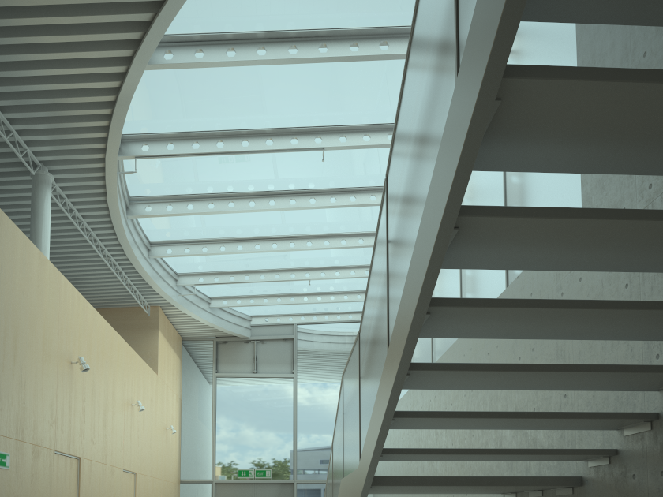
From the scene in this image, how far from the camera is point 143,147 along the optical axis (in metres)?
9.11

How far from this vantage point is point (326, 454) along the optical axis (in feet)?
51.8

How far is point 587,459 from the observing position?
433 cm

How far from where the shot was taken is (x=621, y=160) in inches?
94.5

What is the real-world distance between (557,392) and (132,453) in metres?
7.94

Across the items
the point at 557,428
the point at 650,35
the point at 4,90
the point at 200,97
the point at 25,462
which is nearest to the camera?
the point at 557,428

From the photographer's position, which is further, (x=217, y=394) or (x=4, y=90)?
(x=217, y=394)

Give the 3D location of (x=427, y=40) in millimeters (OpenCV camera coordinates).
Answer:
(357, -735, 2870)

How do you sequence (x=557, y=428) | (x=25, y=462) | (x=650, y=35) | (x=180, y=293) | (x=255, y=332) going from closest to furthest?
(x=557, y=428)
(x=650, y=35)
(x=25, y=462)
(x=180, y=293)
(x=255, y=332)

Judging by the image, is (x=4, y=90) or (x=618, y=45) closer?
(x=618, y=45)

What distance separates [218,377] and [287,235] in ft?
18.6

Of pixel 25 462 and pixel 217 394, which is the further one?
pixel 217 394

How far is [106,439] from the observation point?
9.28 metres

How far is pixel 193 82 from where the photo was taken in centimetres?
798

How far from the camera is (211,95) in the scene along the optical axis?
8.21 m

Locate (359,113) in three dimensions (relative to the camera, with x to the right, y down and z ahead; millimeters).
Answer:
(328, -1504, 8820)

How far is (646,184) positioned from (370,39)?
3967 millimetres

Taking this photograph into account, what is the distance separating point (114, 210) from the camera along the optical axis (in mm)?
9405

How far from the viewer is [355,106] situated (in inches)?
341

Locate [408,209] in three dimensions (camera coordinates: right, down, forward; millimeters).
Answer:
(332, -155, 3095)

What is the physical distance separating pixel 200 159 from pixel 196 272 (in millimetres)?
4499

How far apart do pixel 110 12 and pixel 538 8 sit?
491 centimetres

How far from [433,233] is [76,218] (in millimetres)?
7973
